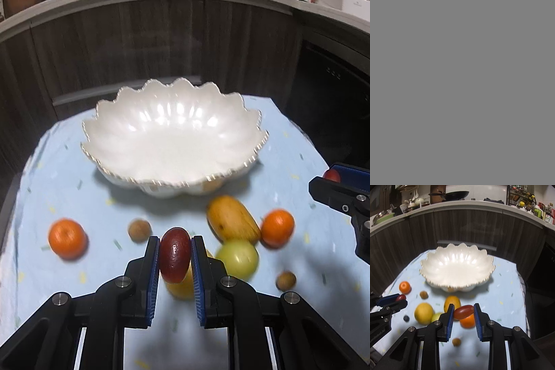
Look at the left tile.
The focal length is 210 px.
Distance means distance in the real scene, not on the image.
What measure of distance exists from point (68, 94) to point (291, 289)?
85.0cm

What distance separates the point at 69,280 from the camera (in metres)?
0.198

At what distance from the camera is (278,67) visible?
0.705 m

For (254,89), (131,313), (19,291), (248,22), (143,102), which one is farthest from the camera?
(254,89)

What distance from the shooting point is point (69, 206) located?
0.871ft

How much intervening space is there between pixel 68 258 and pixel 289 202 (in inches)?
12.12

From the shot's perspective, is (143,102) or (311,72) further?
(311,72)

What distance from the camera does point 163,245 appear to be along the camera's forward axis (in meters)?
0.111

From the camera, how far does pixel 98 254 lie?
0.226m

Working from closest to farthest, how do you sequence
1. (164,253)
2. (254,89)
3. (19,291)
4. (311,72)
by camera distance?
(164,253)
(19,291)
(311,72)
(254,89)

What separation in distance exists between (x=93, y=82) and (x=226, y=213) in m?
0.683

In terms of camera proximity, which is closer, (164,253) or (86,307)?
(86,307)

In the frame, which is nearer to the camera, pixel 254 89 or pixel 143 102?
pixel 143 102

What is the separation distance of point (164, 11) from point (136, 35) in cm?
12.4

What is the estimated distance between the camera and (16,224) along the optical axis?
232 millimetres

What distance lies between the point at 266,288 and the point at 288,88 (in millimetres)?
846

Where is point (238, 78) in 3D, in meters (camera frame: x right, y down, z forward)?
(0.213, -0.423, 0.733)

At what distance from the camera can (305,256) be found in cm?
22.5

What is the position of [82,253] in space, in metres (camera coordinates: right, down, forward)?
(-0.125, 0.083, 0.224)

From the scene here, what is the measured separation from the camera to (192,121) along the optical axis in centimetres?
39.3

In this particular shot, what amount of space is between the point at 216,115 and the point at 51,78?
0.625 metres

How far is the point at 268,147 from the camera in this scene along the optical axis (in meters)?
0.359

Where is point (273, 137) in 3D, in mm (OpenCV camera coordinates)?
(176, -95, 379)
